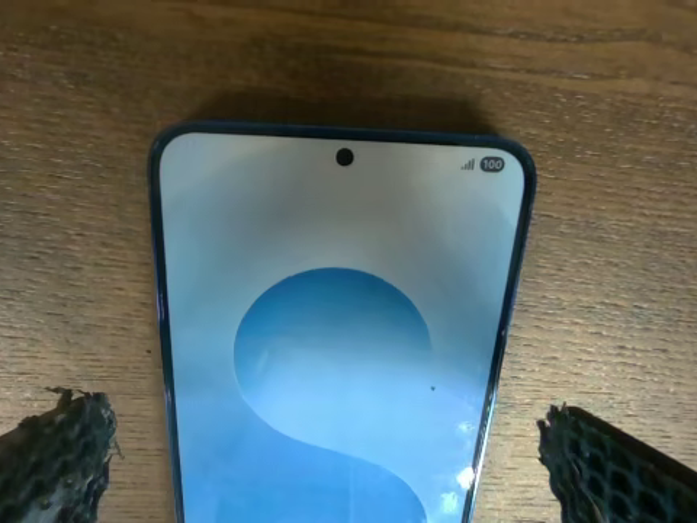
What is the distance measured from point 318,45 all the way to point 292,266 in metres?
0.04

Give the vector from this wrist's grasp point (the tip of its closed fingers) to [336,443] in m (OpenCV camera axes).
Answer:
(0.000, 0.010, 0.018)

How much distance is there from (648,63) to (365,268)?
7.3cm

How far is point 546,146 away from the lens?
0.339ft

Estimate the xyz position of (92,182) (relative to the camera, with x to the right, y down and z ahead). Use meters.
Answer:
(-0.055, -0.017, 0.100)

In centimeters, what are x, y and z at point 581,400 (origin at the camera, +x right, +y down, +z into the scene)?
(6.2, 3.7, 12.5)

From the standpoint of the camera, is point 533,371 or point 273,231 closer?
point 273,231

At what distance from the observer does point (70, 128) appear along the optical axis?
0.10 m

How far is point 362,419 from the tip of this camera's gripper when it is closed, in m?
0.02

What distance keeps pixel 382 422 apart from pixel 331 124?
6.9 cm

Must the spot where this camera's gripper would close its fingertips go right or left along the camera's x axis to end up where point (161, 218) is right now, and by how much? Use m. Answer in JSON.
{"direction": "left", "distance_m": 0.035}

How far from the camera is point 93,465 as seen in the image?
95 mm

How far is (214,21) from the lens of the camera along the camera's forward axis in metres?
0.09

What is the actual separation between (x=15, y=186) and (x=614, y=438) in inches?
5.06

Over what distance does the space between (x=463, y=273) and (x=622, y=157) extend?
0.147 feet

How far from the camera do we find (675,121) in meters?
0.10

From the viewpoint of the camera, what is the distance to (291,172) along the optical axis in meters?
0.09

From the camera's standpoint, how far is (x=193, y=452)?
0.371 feet

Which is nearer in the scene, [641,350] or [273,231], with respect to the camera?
[273,231]

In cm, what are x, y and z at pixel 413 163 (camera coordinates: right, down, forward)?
(1.3, -1.9, 9.3)

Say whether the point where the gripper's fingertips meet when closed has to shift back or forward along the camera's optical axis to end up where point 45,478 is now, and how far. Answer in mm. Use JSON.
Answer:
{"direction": "back", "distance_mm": 17}

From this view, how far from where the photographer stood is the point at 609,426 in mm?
87

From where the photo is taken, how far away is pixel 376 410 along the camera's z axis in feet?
0.36

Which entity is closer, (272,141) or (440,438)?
(272,141)

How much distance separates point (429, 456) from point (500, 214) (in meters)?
0.06
